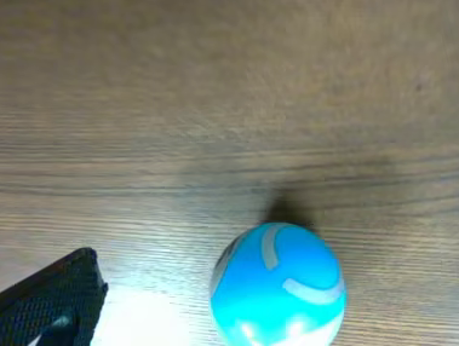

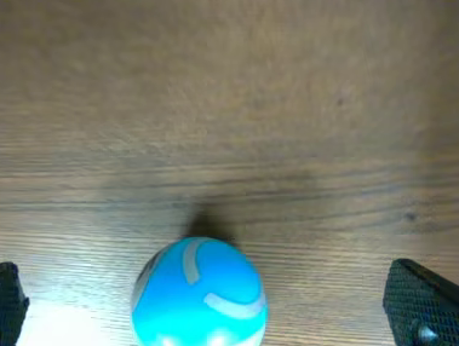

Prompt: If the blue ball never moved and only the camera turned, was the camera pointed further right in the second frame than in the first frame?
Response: yes

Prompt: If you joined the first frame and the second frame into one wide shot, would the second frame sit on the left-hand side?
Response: no

